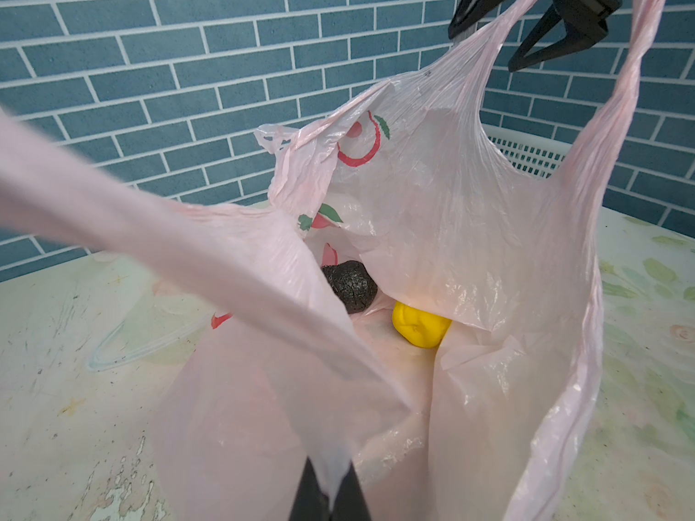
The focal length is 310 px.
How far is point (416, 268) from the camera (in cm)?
29.3
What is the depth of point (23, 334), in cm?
42.1
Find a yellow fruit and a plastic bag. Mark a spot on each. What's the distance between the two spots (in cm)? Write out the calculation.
Yellow fruit: at (421, 327), depth ≈ 32.2 cm
Plastic bag: at (470, 239), depth ≈ 26.2 cm
Offset in the image plane ≈ 8.5 cm
Depth offset = 32.2 - 26.2 = 6.0 cm
Total distance = √(offset in the image plane² + depth offset²) = √(8.5² + 6.0²) = 10.4 cm
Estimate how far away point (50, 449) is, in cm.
29.6
